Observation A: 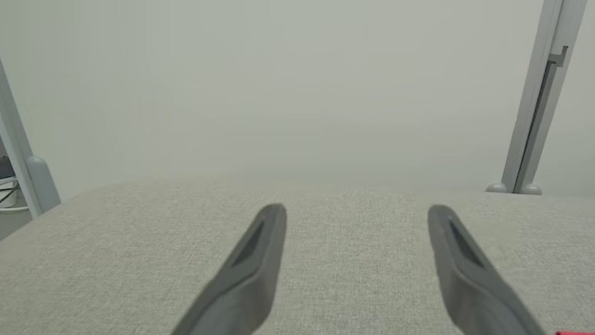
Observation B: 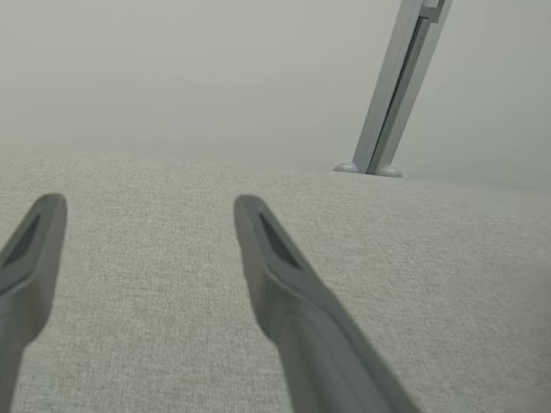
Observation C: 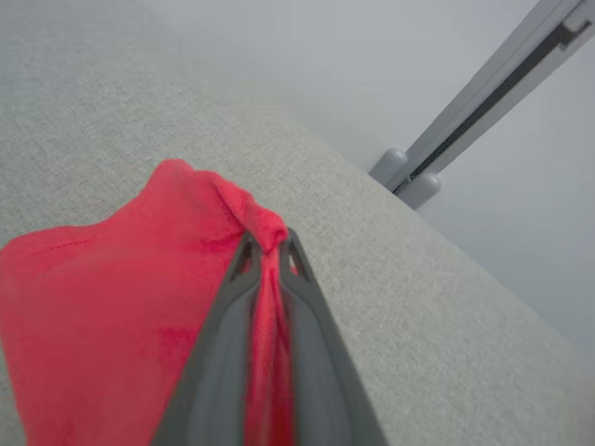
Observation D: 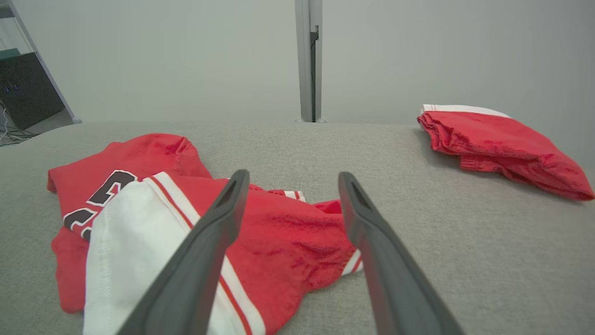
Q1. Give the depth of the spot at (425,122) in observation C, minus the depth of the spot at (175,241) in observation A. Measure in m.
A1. 0.130

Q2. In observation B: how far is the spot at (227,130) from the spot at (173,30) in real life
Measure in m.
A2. 0.177

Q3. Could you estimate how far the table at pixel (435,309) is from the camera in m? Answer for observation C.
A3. 0.222

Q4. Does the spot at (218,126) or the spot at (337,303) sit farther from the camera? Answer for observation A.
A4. spot at (218,126)

